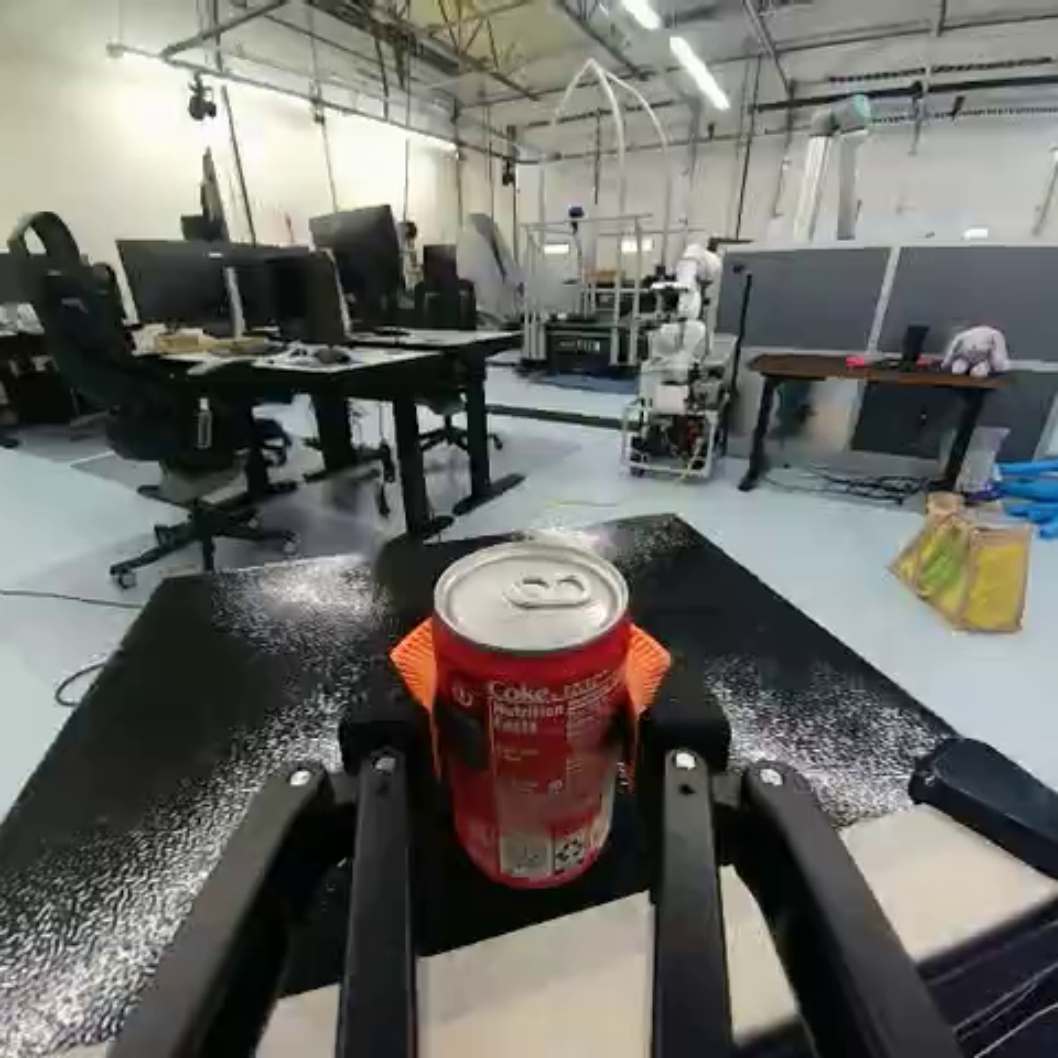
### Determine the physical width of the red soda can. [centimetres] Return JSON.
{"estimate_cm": 4.9}

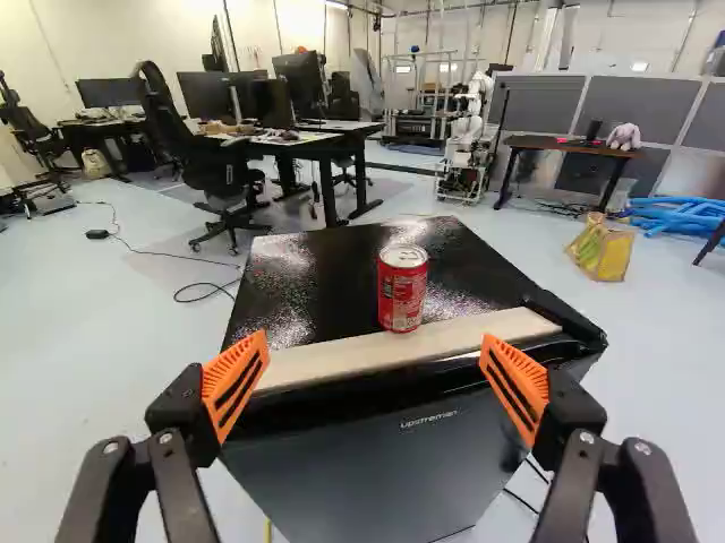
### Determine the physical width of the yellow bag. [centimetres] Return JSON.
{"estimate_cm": 39.3}

